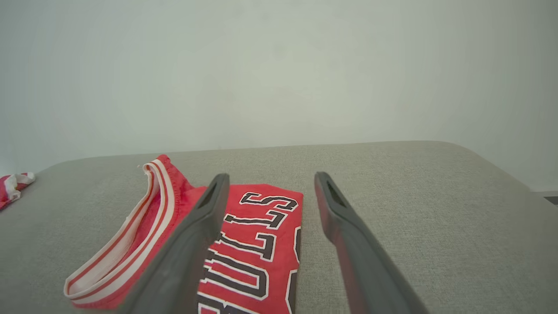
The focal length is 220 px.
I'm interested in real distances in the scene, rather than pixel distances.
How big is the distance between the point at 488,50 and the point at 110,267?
2.733ft

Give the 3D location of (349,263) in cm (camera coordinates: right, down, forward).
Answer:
(2.3, 2.9, 6.8)

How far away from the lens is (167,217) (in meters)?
0.231

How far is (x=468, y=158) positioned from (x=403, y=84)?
10.28 inches

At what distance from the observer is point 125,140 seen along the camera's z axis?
0.724 m

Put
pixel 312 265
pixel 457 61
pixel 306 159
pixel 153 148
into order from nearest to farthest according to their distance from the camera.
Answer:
pixel 312 265 → pixel 306 159 → pixel 457 61 → pixel 153 148

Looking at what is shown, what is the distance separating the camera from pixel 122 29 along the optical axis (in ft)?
1.844

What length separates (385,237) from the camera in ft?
0.767

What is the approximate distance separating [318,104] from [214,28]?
0.334 m

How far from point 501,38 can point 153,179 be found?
0.789m

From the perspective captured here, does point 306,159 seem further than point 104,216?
Yes

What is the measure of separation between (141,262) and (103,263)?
4.3cm

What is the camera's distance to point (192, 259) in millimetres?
70

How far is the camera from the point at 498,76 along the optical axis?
1.686ft

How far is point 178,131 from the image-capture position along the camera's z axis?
0.689m

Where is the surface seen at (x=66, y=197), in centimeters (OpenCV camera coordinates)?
(-37.7, 4.4, 36.6)

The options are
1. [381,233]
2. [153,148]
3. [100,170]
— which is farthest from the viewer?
[153,148]

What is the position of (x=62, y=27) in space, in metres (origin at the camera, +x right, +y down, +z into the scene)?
(-0.619, -0.415, 0.571)

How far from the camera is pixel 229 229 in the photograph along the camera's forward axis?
22.0cm

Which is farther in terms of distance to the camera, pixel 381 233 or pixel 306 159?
pixel 306 159

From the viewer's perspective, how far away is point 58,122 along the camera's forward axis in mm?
720

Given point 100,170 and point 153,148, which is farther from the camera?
point 153,148

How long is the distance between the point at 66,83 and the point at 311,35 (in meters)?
0.770
